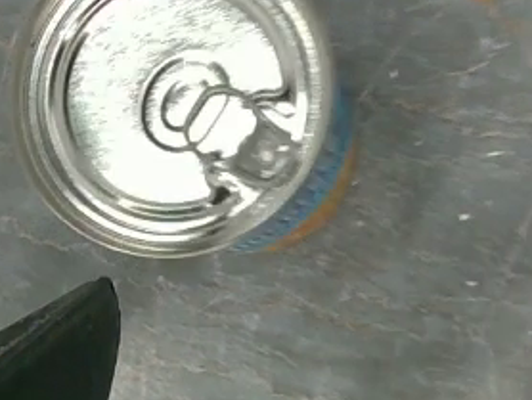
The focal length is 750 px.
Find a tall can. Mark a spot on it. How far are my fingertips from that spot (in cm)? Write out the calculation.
Where the fingertips would meet: pixel (327, 307), depth ≈ 14.9 cm
Tall can: pixel (186, 115), depth ≈ 19.4 cm
Forward = object depth - fingertip depth = 19.4 - 14.9 = 4.5 cm
Right of the fingertips ≈ -3.7 cm
Down from the fingertips ≈ -4.5 cm
Total distance = √(forward² + right² + down²) = √(4.5² + (-3.7)² + (-4.5)²) = 7.4 cm
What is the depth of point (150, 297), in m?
0.301
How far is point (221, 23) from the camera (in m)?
0.194
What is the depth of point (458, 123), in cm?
29.4
